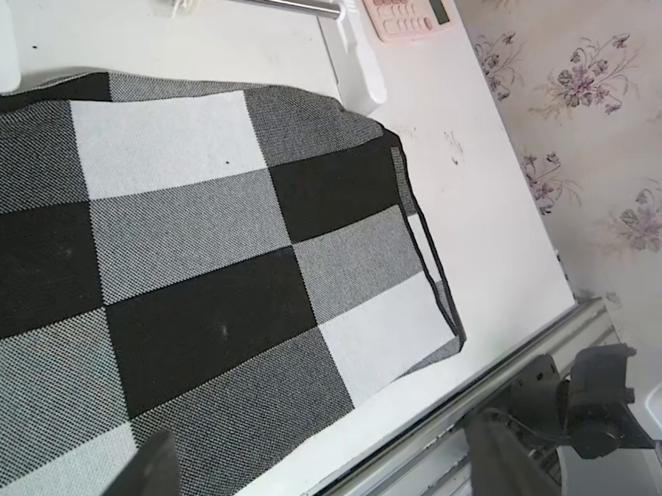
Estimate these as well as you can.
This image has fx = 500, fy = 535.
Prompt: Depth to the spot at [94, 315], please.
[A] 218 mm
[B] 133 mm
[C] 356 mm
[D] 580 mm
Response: C

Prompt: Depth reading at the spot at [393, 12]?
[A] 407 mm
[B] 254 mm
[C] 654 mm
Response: C

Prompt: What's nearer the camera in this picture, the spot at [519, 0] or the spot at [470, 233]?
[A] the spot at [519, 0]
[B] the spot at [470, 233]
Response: B

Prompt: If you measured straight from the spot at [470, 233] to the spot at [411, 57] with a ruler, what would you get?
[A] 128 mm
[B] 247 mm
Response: B

